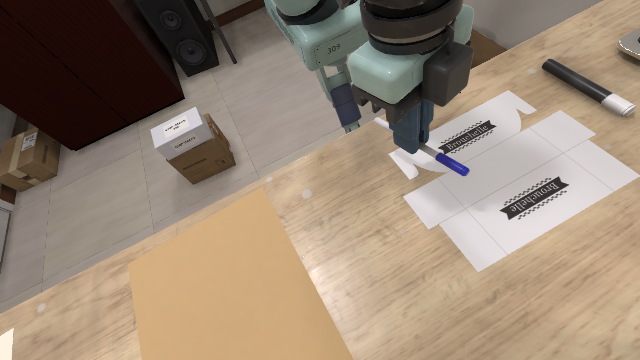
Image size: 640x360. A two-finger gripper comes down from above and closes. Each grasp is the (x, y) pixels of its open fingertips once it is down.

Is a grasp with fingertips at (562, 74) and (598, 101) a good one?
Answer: No

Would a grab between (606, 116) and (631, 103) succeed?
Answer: No

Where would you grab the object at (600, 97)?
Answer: [[561, 96], [598, 77]]

